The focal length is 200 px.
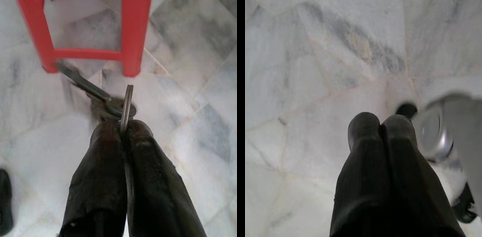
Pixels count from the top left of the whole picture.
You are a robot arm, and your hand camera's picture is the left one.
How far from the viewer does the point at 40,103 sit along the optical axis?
2.189ft

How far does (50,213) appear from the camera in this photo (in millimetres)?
611

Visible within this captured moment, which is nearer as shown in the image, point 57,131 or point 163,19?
point 57,131

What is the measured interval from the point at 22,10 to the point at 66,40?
12.19 inches

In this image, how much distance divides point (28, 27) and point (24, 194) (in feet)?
1.614

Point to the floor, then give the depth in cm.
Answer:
(6, 94), 66.7 cm

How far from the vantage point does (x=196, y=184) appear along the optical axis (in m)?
0.659

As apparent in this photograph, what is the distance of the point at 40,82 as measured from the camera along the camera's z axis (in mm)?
680

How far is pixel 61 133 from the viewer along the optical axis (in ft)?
2.150

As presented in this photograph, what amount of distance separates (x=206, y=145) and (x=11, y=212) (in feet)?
2.169

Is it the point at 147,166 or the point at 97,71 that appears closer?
the point at 147,166

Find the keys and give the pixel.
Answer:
(107, 100)

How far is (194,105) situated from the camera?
2.310 ft

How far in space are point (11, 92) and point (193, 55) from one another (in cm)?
65.7

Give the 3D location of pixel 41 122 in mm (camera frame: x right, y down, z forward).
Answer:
(-259, 13, 657)

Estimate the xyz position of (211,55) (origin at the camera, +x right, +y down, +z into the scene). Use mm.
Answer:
(330, -224, 738)

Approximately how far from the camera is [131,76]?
0.696m

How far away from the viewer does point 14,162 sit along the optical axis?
2.064 feet

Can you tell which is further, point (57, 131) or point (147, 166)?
point (57, 131)
